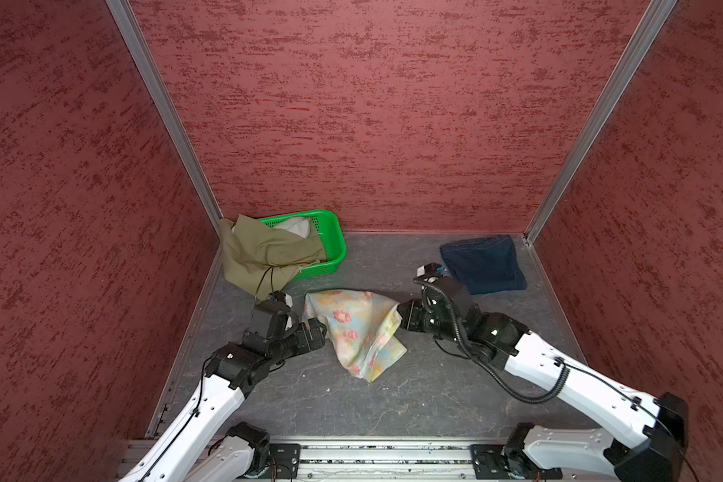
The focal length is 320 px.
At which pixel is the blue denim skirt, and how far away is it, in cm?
(478, 265), 112.5 cm
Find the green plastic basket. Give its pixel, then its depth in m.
(330, 230), 1.186 m
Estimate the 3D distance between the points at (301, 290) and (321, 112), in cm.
54.9
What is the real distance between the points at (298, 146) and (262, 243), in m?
0.371
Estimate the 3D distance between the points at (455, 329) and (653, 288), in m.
0.568
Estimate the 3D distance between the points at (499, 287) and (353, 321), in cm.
49.7
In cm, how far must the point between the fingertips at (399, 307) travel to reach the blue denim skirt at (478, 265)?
49.8
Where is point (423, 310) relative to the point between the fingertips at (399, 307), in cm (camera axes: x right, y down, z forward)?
3.8, -0.8, -10.2
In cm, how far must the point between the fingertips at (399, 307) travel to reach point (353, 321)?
18.9
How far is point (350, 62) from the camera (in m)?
0.807
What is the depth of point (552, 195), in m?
1.114
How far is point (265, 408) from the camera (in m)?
0.832
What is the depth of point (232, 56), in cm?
80.1
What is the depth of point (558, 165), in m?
1.054
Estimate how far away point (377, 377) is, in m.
0.876
